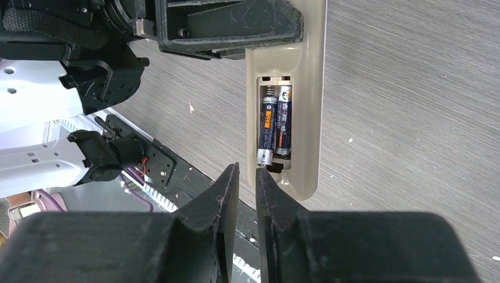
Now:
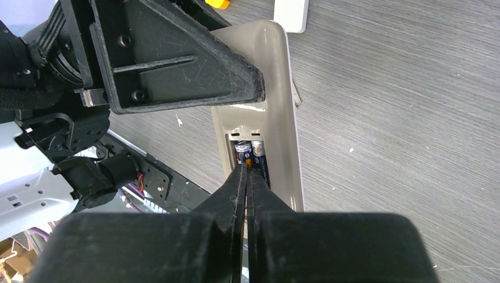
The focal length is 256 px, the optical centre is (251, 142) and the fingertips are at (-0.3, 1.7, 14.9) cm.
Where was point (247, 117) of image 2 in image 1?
[280, 60]
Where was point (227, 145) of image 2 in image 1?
[256, 90]
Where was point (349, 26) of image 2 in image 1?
[356, 30]
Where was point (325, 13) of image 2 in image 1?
[336, 18]
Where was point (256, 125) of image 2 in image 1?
[288, 69]
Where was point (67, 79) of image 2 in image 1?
[115, 26]
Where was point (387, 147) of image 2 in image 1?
[383, 138]
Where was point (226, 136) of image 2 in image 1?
[257, 80]
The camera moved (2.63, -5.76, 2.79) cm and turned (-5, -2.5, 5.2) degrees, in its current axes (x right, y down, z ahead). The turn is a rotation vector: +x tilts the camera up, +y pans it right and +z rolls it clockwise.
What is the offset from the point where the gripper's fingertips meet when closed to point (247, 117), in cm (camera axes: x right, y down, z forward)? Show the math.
Match in image 1: (280, 60)
Lens distortion: small
Corrected for the turn = (280, 60) rotated by (5, 2.5, -5.2) degrees = (284, 31)
Shift in y = 31 − 117 = -86 px
Pixels from centre = 31 − 142 = -111 px
Depth = (focal length × move down − pixels from centre × move ahead) ÷ shift = (256 × (-5.76) − (-111) × 2.79) ÷ (-86) = (-1474.56 − (-309.69)) ÷ (-86) = -1164.87 ÷ (-86) = 13.5 cm
Right of the camera = (x − centre x) × depth ÷ focal length = (247 − 251) × 13.5 ÷ 256 = -0.2 cm
Down from the camera = (y − centre y) × depth ÷ focal length = (117 − 142) × 13.5 ÷ 256 = -1.3 cm
From the fingertips = (right, down, depth) − fingertips = (-0.2, -1.3, 13.5) − (-0.3, 1.7, 14.9) = (0.1, -3.0, -1.4) cm
Between the fingers? no
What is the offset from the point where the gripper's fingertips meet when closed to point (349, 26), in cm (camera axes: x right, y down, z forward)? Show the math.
Match in image 1: (356, 30)
Lens distortion: small
Corrected for the turn = (356, 30) rotated by (5, 2.5, -5.2) degrees = (362, -11)
Shift in y = -11 − 26 = -37 px
Pixels from centre = -11 − 142 = -153 px
Depth = (focal length × move down − pixels from centre × move ahead) ÷ shift = (256 × (-5.76) − (-153) × 2.79) ÷ (-37) = (-1474.56 − (-426.87)) ÷ (-37) = -1047.69 ÷ (-37) = 28.3 cm
Right of the camera ≈ 11.0 cm
Down from the camera ≈ -12.9 cm
From the fingertips = (right, down, depth) − fingertips = (11.0, -12.9, 28.3) − (-0.3, 1.7, 14.9) = (11.3, -14.6, 13.4) cm
Between the fingers? no
